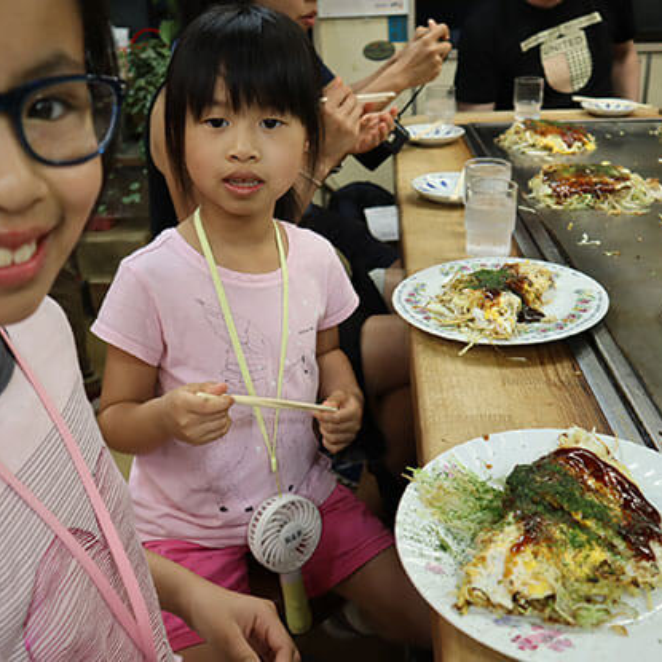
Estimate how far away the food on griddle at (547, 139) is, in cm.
263.9
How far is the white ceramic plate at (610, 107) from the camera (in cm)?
315.8
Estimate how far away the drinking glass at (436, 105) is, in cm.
306.1
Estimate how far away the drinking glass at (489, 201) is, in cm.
174.1
